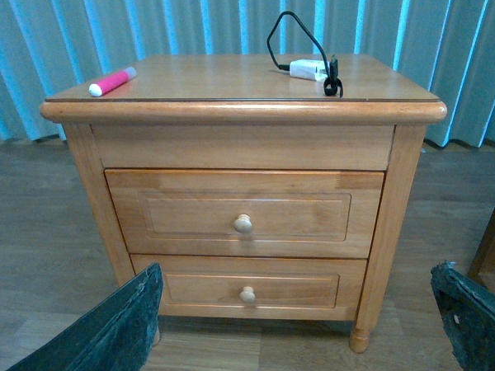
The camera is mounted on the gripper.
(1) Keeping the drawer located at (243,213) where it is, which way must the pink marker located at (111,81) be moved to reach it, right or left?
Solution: right
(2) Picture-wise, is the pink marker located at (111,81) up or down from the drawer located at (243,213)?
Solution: up
